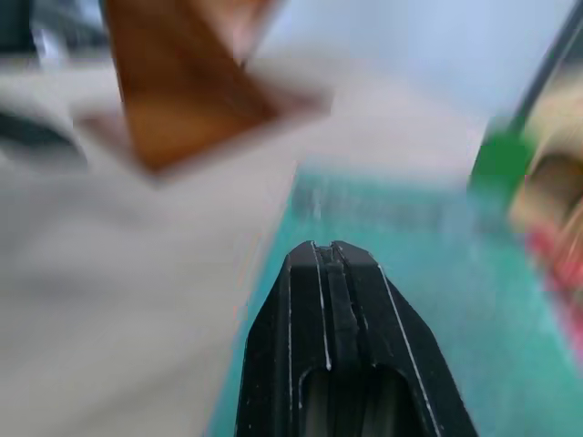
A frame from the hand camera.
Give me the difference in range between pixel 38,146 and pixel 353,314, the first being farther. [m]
0.127
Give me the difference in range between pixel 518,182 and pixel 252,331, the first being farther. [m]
0.241
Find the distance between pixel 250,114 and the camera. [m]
0.436
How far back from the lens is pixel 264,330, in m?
0.062
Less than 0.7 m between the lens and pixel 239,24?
yes
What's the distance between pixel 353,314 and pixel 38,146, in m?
0.201
